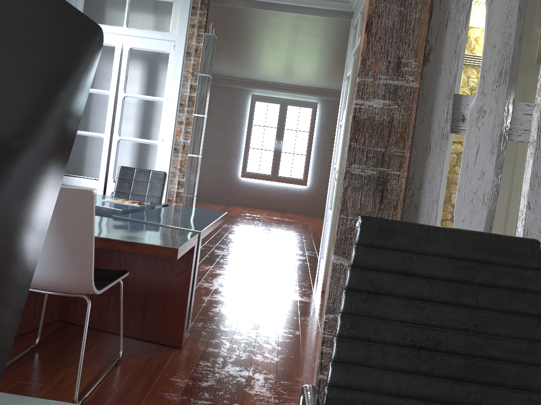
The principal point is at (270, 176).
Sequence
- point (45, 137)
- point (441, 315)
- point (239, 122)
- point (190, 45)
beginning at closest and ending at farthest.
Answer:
1. point (45, 137)
2. point (441, 315)
3. point (190, 45)
4. point (239, 122)

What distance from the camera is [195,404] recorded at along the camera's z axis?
209 cm

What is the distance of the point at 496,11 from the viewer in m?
1.37

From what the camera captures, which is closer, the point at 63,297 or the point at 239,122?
the point at 63,297

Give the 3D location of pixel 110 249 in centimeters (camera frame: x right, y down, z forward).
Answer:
(-76, 35, 223)

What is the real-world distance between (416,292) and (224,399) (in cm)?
147

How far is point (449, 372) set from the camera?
3.28ft

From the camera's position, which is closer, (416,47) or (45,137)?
(45,137)

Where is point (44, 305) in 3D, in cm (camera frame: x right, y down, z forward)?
(-117, 67, 243)

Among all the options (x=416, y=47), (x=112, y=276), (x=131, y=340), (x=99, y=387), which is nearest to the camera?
(x=416, y=47)

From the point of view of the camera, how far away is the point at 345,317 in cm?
104

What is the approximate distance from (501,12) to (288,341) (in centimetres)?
230

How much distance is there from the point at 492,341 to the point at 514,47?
851mm

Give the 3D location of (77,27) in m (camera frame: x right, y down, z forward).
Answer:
(-0.15, -0.11, 0.36)

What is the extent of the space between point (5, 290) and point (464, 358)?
96 cm

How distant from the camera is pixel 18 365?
2.23 meters

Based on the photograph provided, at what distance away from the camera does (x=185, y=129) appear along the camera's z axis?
15.1ft

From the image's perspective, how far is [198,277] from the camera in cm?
423

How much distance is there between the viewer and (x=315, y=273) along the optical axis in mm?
5034

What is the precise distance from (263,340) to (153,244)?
45.0 inches

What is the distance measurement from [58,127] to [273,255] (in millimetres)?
5450

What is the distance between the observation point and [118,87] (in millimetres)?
4640
